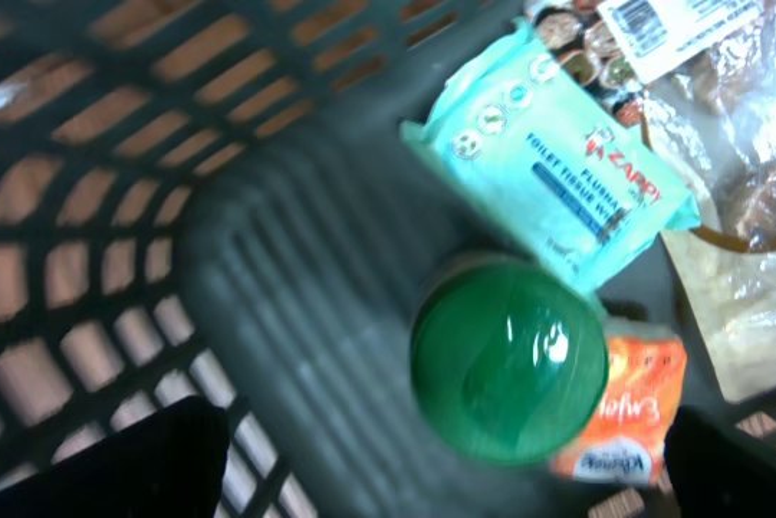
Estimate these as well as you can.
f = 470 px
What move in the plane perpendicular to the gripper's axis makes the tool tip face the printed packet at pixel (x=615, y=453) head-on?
right: 7.9 centimeters, then down: 9.9 centimeters
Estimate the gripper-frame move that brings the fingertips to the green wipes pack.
right: 5.3 centimeters, then up: 1.4 centimeters, then forward: 13.2 centimeters
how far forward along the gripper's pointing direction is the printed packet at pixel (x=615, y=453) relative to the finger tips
about 8.0 centimeters
